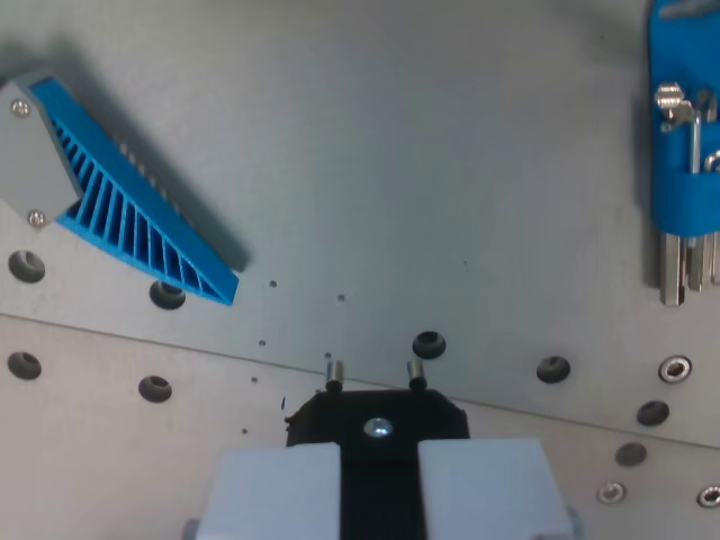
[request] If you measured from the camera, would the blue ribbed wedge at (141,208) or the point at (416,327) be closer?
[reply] the blue ribbed wedge at (141,208)
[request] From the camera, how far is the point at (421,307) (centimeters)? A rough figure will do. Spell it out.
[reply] thirty-six centimetres
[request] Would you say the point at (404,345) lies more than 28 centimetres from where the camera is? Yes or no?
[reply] yes
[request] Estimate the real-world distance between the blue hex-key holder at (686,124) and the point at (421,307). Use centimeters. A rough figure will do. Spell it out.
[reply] fifteen centimetres
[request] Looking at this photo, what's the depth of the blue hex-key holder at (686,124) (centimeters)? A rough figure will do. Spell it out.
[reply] twenty-nine centimetres
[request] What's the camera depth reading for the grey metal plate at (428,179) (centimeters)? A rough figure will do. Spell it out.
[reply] thirty-three centimetres
